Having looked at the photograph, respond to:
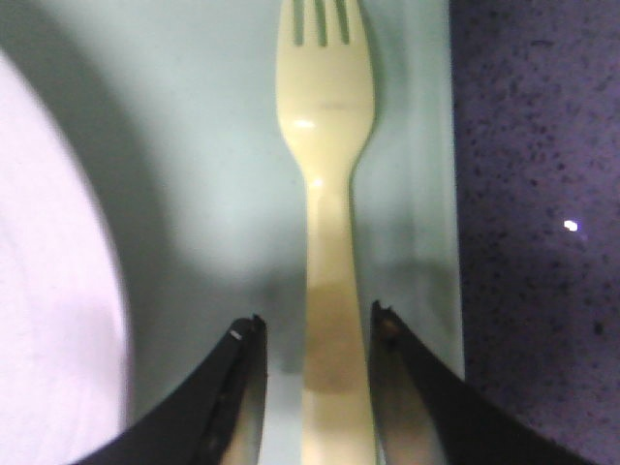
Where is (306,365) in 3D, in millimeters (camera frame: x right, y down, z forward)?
(0, 41, 136)

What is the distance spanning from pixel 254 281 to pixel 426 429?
0.257 feet

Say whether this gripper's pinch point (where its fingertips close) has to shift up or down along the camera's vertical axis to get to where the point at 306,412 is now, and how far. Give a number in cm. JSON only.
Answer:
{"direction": "down", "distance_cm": 2.3}

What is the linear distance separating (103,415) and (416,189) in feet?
0.338

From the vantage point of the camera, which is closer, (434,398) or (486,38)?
(434,398)

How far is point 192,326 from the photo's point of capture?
140 millimetres

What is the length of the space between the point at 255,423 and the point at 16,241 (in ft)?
0.287

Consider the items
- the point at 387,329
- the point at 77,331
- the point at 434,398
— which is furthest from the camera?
the point at 77,331

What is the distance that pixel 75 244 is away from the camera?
4.83 inches

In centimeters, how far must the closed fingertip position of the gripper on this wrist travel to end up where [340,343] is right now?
1.9

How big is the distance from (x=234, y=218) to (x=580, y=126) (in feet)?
0.337

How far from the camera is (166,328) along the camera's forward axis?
0.141 metres

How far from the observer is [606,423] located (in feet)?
0.465

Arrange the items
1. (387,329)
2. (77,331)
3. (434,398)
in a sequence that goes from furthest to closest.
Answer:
(77,331) → (387,329) → (434,398)

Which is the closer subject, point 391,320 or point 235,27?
point 391,320

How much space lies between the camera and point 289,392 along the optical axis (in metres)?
0.142

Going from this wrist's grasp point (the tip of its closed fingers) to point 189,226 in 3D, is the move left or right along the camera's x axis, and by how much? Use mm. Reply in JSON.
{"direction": "left", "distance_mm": 37}

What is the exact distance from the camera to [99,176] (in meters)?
0.138

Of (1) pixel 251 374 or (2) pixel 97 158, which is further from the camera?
(2) pixel 97 158

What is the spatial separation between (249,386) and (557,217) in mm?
101

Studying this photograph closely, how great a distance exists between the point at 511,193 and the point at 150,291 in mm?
109

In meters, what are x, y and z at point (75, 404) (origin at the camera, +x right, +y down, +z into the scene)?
(-0.064, 0.051, 0.133)

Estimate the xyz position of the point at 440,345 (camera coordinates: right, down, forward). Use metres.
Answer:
(0.038, 0.035, 0.136)

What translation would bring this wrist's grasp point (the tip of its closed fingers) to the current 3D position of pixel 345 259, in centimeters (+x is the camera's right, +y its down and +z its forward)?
(0.8, -2.1, 1.8)

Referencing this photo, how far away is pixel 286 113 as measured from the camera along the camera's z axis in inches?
5.17

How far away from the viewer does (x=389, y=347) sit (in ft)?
0.310

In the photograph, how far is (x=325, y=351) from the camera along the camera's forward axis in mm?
134
